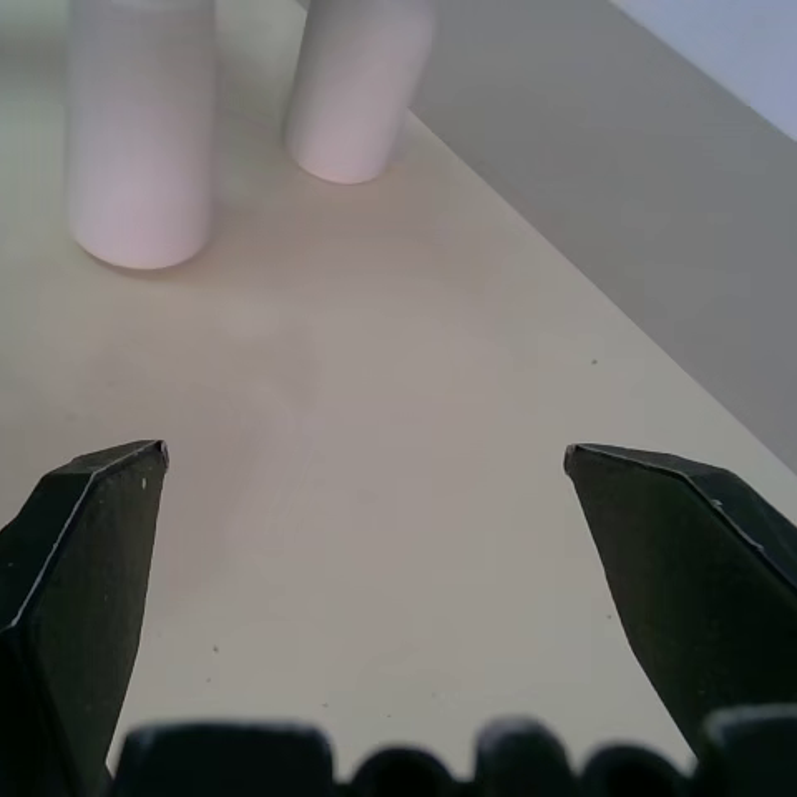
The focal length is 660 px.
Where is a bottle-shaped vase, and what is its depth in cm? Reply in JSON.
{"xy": [357, 83], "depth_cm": 39.6}
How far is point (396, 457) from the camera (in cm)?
35.0
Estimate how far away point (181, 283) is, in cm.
37.6
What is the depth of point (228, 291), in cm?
38.3
